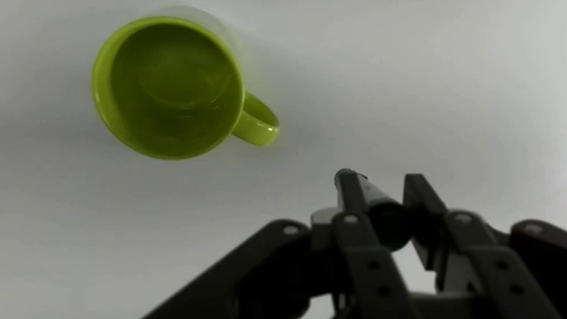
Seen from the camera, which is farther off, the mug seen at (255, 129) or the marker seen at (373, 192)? the mug
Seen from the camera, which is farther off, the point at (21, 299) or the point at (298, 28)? the point at (21, 299)
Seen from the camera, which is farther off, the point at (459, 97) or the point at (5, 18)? the point at (459, 97)
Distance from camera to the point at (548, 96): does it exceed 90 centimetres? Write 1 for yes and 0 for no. 0
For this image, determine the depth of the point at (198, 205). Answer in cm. 38.8 centimetres
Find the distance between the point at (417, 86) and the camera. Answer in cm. 36.6 centimetres
